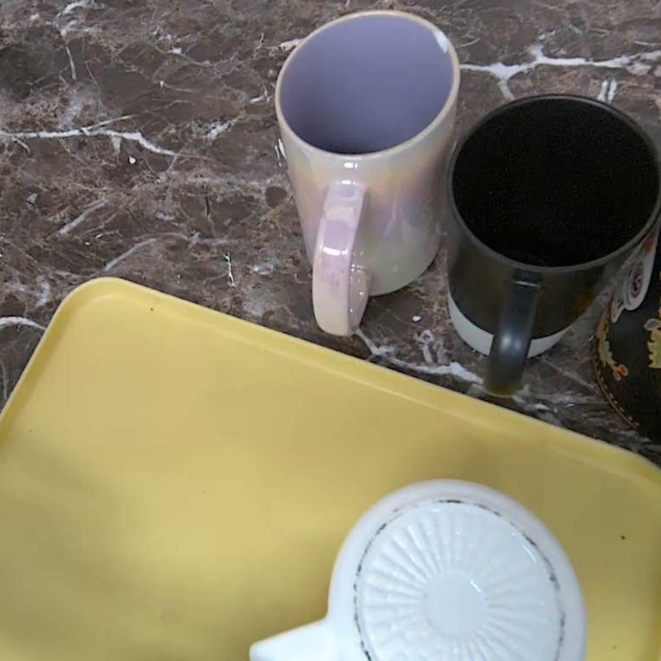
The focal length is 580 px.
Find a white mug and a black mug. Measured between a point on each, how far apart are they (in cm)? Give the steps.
White mug: at (370, 76), depth ≈ 30.2 cm
Black mug: at (554, 169), depth ≈ 28.5 cm
Difference across the image ≈ 10.2 cm
Depth difference = 30.2 - 28.5 = 1.7 cm
Total distance = sqrt(difference across the image^2 + depth difference^2) = sqrt(10.2^2 + 1.7^2) = 10.3 cm
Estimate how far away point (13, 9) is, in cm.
53.7
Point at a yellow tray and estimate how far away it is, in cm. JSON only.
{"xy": [193, 448], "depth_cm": 34.7}
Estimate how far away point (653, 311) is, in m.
0.246
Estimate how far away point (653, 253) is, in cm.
24.0
